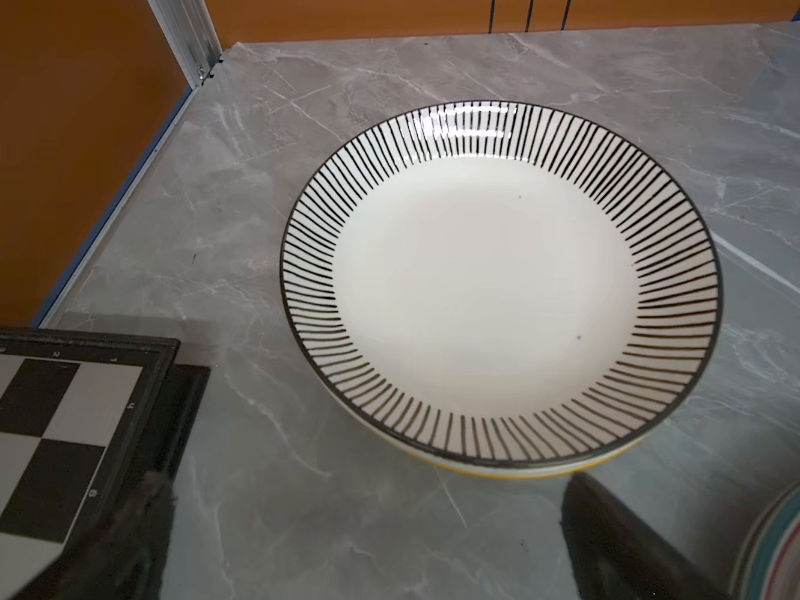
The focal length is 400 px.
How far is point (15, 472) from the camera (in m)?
0.178
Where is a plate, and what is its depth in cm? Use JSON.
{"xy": [502, 276], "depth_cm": 22.2}
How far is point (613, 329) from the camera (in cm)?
18.6
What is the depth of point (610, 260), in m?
0.207
